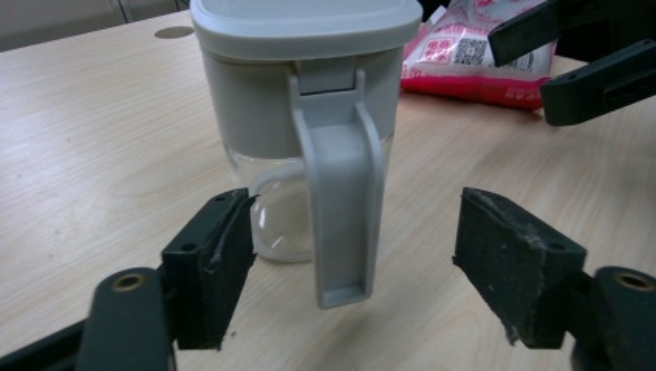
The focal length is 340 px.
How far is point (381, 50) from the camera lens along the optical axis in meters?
0.10

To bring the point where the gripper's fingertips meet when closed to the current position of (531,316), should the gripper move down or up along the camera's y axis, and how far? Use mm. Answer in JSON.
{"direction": "down", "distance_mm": 20}

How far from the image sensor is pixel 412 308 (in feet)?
0.50

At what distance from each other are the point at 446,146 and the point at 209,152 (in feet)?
0.55

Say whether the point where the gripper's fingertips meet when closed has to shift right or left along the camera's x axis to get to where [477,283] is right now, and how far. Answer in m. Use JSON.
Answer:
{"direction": "right", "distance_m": 0.031}

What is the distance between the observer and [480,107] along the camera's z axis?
28.8 centimetres

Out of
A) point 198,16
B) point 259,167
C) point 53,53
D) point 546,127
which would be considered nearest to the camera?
point 198,16

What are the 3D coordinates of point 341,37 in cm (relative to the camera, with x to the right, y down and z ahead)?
(0.4, -4.2, 9.4)

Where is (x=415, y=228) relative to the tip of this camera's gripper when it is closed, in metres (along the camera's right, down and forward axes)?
(0.039, 0.016, 0.073)

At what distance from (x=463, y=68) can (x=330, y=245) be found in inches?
8.52

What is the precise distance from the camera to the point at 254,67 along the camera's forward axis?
101mm

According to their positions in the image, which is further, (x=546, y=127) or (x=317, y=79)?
(x=546, y=127)

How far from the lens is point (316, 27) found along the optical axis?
9.4cm

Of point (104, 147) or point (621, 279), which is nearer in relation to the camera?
point (621, 279)

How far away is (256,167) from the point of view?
0.446 feet

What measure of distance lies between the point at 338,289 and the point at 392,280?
1.70 inches

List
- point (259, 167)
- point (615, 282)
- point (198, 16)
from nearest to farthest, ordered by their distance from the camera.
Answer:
point (615, 282), point (198, 16), point (259, 167)

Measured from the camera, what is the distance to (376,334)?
14.2cm

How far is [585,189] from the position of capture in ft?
0.70

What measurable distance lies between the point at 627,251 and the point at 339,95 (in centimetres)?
18.4

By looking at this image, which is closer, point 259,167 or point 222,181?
point 259,167

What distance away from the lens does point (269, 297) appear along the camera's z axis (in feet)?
0.50

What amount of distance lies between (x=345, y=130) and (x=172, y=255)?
6.4 centimetres

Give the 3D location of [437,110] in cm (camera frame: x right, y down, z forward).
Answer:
(9.2, -6.4, 28.3)

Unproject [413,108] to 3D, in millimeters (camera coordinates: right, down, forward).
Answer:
(72, -65, 283)

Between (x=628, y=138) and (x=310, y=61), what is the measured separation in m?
0.29

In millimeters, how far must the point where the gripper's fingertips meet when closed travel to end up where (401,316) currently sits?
65
